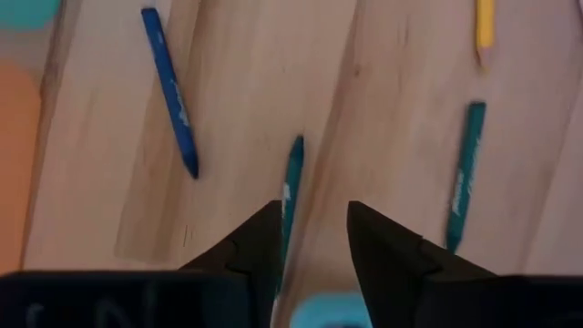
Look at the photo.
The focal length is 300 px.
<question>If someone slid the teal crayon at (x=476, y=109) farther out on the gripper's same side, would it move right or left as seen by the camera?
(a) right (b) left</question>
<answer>(a) right</answer>
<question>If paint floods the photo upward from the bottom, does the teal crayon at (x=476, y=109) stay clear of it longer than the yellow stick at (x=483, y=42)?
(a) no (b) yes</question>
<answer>(a) no</answer>
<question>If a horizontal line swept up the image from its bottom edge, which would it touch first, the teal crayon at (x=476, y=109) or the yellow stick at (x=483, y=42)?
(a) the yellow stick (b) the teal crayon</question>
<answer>(b) the teal crayon</answer>
